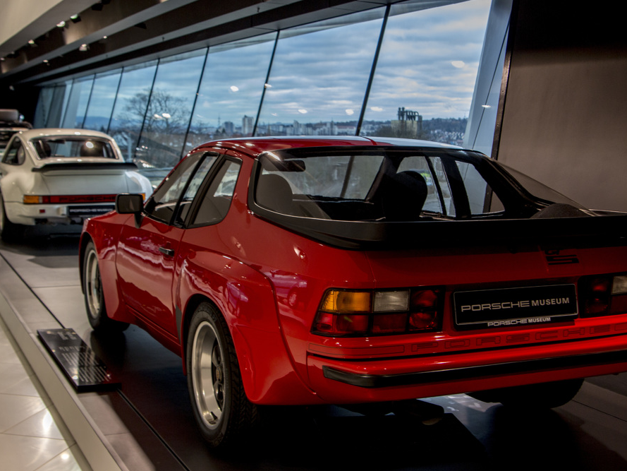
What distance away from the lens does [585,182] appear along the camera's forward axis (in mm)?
4327

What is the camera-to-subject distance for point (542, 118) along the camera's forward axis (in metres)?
4.69

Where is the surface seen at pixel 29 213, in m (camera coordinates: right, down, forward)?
(-3.69, -0.28, 8.40)

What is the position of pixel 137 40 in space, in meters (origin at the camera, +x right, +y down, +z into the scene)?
(-3.76, -4.17, 13.81)

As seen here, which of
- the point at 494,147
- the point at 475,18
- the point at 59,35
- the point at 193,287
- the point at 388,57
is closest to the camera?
the point at 193,287

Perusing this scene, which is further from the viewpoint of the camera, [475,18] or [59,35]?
[59,35]

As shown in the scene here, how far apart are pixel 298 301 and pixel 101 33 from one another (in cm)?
1144

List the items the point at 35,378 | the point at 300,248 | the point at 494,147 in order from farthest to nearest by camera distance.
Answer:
the point at 494,147 > the point at 35,378 > the point at 300,248

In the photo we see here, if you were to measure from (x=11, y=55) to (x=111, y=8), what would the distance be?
36.0 ft

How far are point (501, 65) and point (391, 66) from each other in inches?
82.9

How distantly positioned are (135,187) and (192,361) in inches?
239

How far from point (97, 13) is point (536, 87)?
954cm

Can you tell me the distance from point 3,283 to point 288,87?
6.17 metres

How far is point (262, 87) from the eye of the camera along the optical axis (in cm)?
1208

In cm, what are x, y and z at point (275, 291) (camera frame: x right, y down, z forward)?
(-15, 22, 253)

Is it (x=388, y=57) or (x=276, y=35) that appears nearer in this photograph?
(x=388, y=57)

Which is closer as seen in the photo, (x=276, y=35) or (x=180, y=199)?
(x=180, y=199)

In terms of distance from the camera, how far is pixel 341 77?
967 centimetres

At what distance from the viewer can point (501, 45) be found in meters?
6.83

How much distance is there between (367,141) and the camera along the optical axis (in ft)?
11.0

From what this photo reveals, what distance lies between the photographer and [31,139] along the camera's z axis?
9.43 m

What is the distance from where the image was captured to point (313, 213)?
282 centimetres

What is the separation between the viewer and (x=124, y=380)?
4001 millimetres
